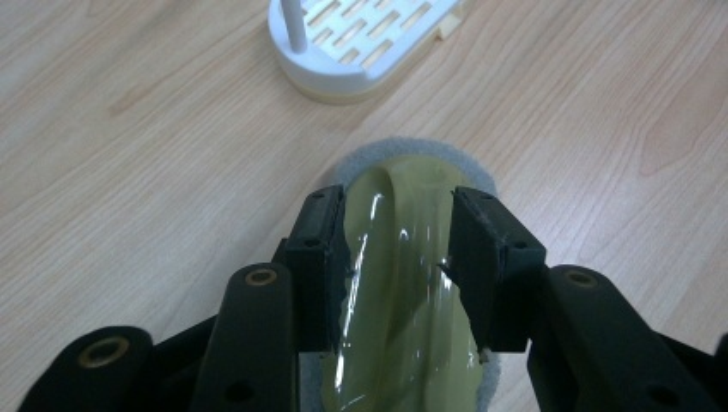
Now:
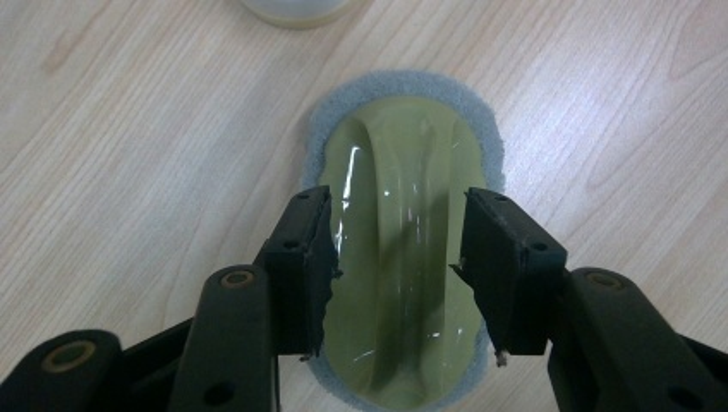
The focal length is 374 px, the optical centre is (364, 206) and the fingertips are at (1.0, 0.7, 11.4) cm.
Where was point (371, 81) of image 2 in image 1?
[392, 144]
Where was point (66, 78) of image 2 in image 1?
[126, 120]
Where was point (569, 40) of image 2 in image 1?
[554, 137]
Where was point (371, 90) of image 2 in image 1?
[391, 151]
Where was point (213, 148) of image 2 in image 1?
[241, 191]
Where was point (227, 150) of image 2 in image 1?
[253, 194]
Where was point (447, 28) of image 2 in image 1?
[455, 116]
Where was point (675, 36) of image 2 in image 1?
[640, 144]
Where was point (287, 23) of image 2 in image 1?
[323, 97]
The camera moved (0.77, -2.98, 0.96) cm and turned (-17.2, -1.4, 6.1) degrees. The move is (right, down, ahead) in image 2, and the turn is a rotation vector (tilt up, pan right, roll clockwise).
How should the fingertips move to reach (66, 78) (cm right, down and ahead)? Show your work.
In image 1: (126, 120)
Lens distortion: small
Without the rotation = (126, 120) rotated by (17.2, 1.4, -6.1) degrees = (98, 21)
Shift in y = 21 - 78 = -57 px
Pixels from centre = 21 - 206 = -185 px
Depth = (focal length × move down - pixels from centre × move ahead) / shift = (374 × (-2.98) - (-185) × 0.96) / (-57) = (-1114.52 - (-177.6)) / (-57) = -936.92 / (-57) = 16.4 cm
Right of the camera ≈ -13.2 cm
Down from the camera ≈ -5.7 cm
Offset = (right, down, depth) - fingertips = (-13.2, -5.7, 16.4) - (1.0, 0.7, 11.4) = (-14.2, -6.4, 5.0) cm
Would closing now pinch that exact spot? no
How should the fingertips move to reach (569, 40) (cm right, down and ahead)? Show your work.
In image 1: (554, 137)
Lens distortion: small
Without the rotation = (554, 137) rotated by (17.2, 1.4, -6.1) degrees = (573, -16)
Shift in y = -16 - 40 = -56 px
Pixels from centre = -16 - 206 = -222 px
Depth = (focal length × move down - pixels from centre × move ahead) / shift = (374 × (-2.98) - (-222) × 0.96) / (-56) = (-1114.52 - (-213.12)) / (-56) = -901.4 / (-56) = 16.1 cm
Right of the camera ≈ 9.0 cm
Down from the camera ≈ -7.2 cm
Offset = (right, down, depth) - fingertips = (9.0, -7.2, 16.1) - (1.0, 0.7, 11.4) = (8.0, -7.9, 4.7) cm
Would closing now pinch that exact spot? no
